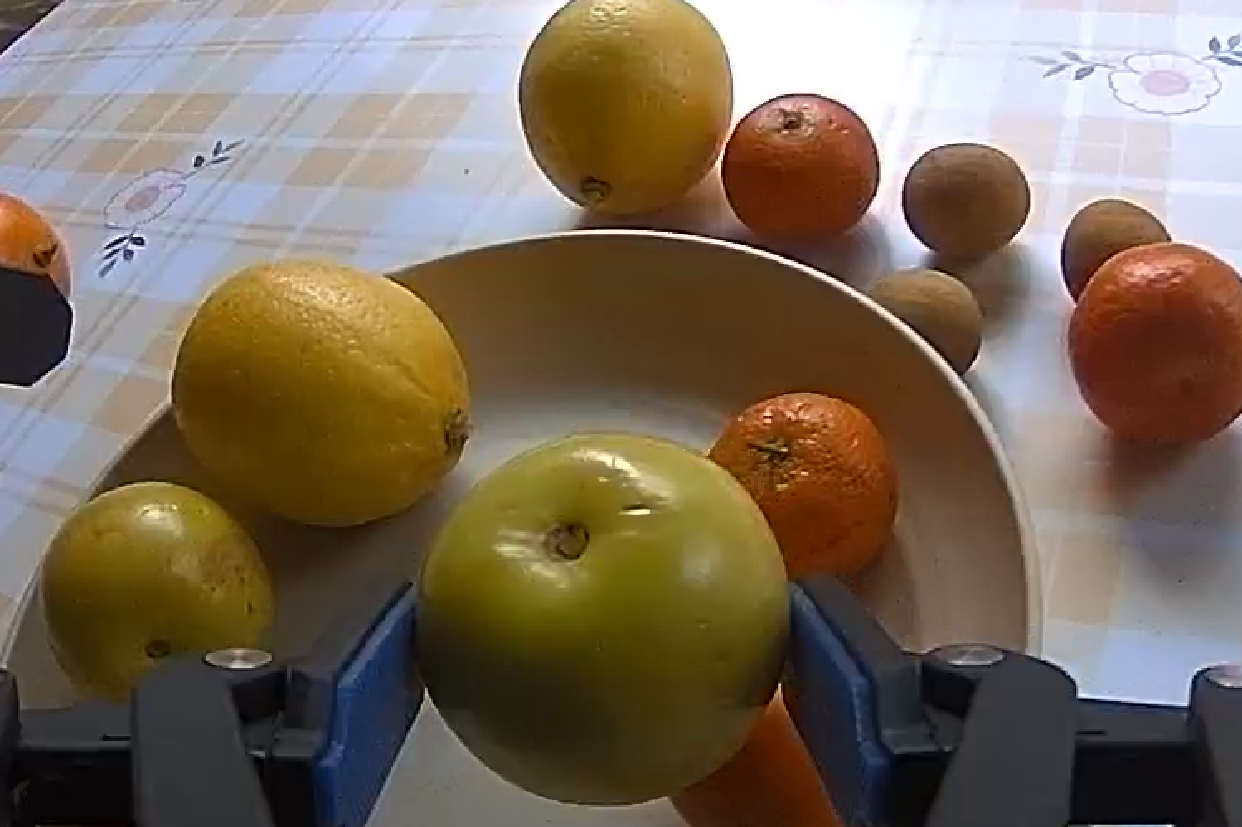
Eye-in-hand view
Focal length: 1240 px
With the green apple as the reference, is the lemon down or up on screen?
A. up
B. down
A

Along the camera's axes, how far is it from the lemon near (324, 390) to the big yellow citrus near (625, 100) in each of left/right, up/down and forward/back?
A. right: 58 millimeters, then up: 64 millimeters, then forward: 59 millimeters
B. right: 58 millimeters, then down: 64 millimeters, then forward: 59 millimeters
C. left: 58 millimeters, then up: 64 millimeters, then forward: 59 millimeters
D. left: 58 millimeters, then down: 64 millimeters, then forward: 59 millimeters
A

Versus the green apple, is the lemon further right or further left in the image?
A. left
B. right
A

